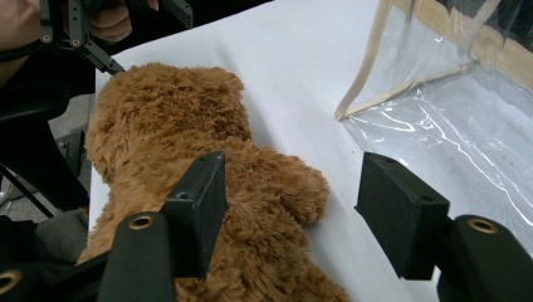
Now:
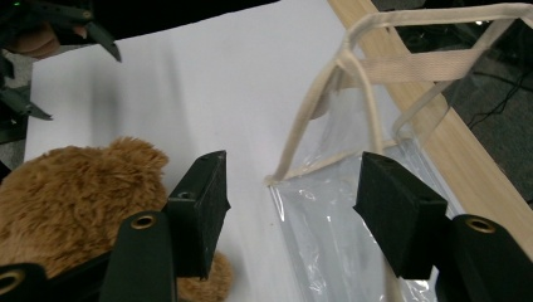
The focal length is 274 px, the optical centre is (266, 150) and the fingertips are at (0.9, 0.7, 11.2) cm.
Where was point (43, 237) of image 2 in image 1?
[148, 115]
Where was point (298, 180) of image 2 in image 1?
[367, 111]
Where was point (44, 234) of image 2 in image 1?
[149, 113]
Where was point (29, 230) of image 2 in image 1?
[135, 110]
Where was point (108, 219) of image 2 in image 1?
[204, 110]
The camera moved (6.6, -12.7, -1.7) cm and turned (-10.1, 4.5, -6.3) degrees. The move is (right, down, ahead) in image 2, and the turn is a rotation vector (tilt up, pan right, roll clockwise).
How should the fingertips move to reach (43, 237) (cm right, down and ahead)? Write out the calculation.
In image 1: (148, 115)
Lens distortion: small
Without the rotation = (148, 115) rotated by (10.1, -4.5, 6.3) degrees = (123, 47)
Shift in y = 47 − 237 = -190 px
Pixels from centre = 47 − 150 = -103 px
Depth = (focal length × move down − pixels from centre × move ahead) / shift = (274 × (-12.7) − (-103) × (-1.7)) / (-190) = (-3479.8 − 175.1) / (-190) = -3654.9 / (-190) = 19.2 cm
Right of the camera ≈ -15.8 cm
Down from the camera ≈ 6.2 cm
Offset = (right, down, depth) − fingertips = (-15.8, 6.2, 19.2) − (0.9, 0.7, 11.2) = (-16.7, 5.5, 8.0) cm
Would closing now pinch that exact spot? no
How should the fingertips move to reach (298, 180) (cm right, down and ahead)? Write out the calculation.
In image 1: (367, 111)
Lens distortion: small
Without the rotation = (367, 111) rotated by (10.1, -4.5, 6.3) degrees = (353, 72)
Shift in y = 72 − 180 = -108 px
Pixels from centre = 72 − 150 = -78 px
Depth = (focal length × move down − pixels from centre × move ahead) / shift = (274 × (-12.7) − (-78) × (-1.7)) / (-108) = (-3479.8 − 132.6) / (-108) = -3612.4 / (-108) = 33.4 cm
Right of the camera = (x − centre x) × depth / focal length = (298 − 266) × 33.4 / 274 = 3.9 cm
Down from the camera = (y − centre y) × depth / focal length = (180 − 150) × 33.4 / 274 = 3.7 cm
Offset = (right, down, depth) − fingertips = (3.9, 3.7, 33.4) − (0.9, 0.7, 11.2) = (3.0, 3.0, 22.2) cm
Would closing now pinch that exact spot? no
